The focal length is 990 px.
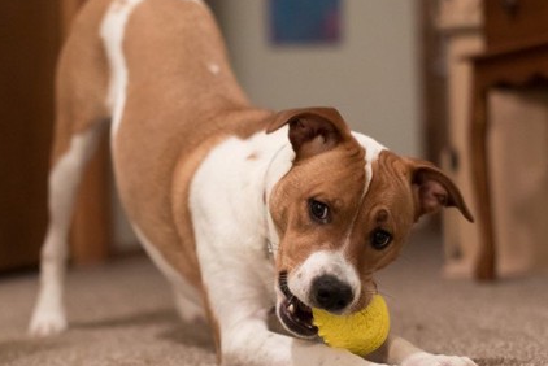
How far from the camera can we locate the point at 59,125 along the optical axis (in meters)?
2.76

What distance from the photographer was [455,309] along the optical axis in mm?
2646

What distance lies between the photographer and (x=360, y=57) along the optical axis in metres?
6.56

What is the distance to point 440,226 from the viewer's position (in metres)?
6.53

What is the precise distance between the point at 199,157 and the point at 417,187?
1.66ft

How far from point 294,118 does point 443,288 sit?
1553 mm

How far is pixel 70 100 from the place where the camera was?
8.88 ft

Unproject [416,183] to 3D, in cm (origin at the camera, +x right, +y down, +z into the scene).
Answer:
(27, 0, 191)

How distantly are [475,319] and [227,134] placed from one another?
0.80m

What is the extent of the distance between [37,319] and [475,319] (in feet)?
3.84

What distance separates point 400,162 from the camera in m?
1.86

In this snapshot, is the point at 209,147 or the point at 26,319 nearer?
the point at 209,147

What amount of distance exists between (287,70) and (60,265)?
3952mm

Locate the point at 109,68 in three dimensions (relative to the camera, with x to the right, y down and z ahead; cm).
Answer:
(-44, -30, 261)

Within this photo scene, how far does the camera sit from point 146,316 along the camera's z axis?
9.48 feet

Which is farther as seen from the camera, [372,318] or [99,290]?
[99,290]

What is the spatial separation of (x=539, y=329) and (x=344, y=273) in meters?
0.79

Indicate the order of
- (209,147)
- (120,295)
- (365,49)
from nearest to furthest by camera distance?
(209,147) → (120,295) → (365,49)

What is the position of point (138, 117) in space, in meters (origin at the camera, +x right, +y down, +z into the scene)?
(-0.33, -0.16, 2.42)

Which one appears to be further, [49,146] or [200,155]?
[49,146]

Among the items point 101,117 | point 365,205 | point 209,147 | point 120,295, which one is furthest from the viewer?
point 120,295

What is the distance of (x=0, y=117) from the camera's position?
4.29 m

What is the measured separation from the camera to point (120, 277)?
4156 mm
